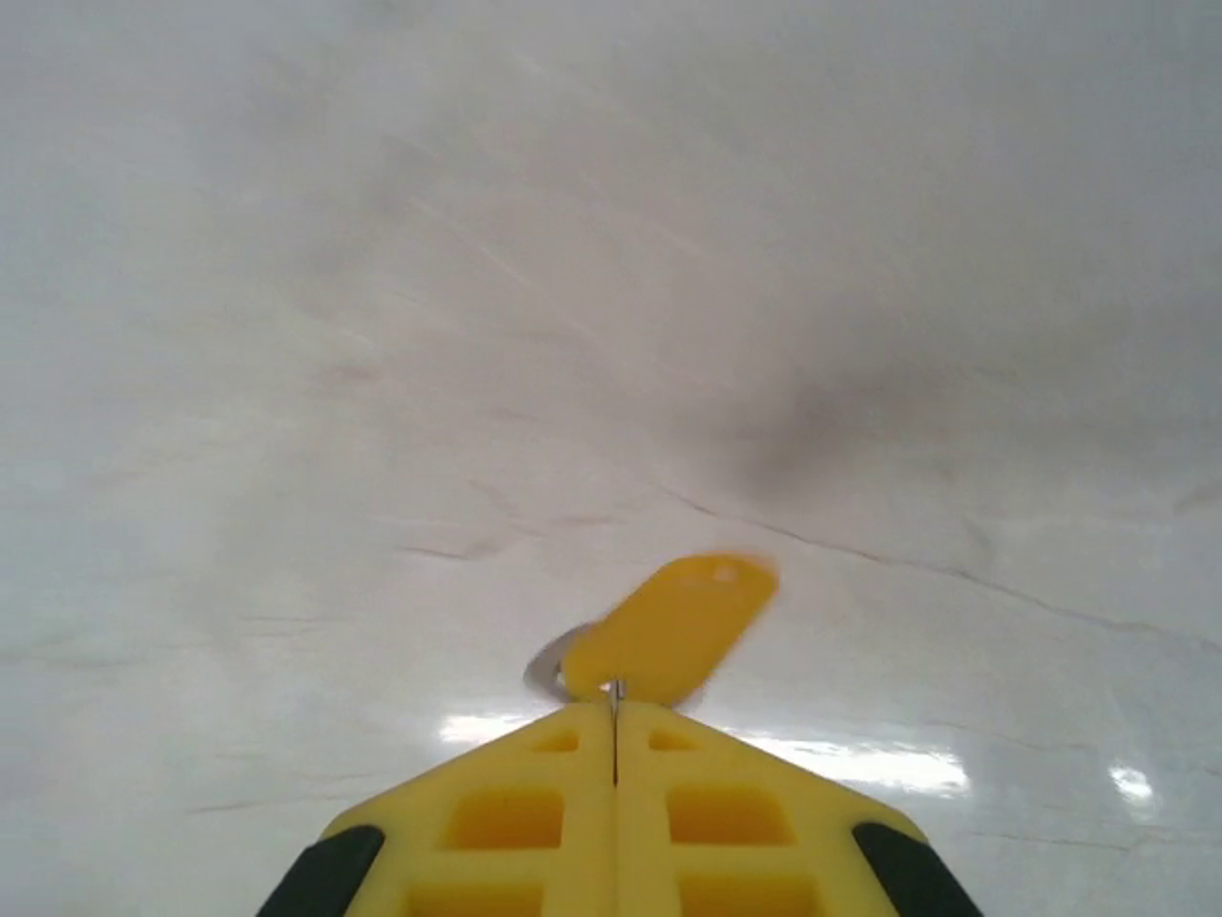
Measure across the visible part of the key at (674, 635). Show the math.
Actual size ≈ 2.4 cm
Opposite edges: (639, 587), (707, 678)
Apparent size = √((707 − 639)² + (678 − 587)²) = 114 px
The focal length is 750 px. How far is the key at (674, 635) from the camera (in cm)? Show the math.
Distance from the camera = focal length × actual size / apparent size = 750 × 2.4 / 114 = 15.8 cm
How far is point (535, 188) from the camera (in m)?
0.159
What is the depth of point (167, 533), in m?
0.206
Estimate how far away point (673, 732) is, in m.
0.082
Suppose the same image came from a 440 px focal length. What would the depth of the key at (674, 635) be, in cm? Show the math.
Distance from the camera = focal length × actual size / apparent size = 440 × 2.4 / 114 = 9.3 cm
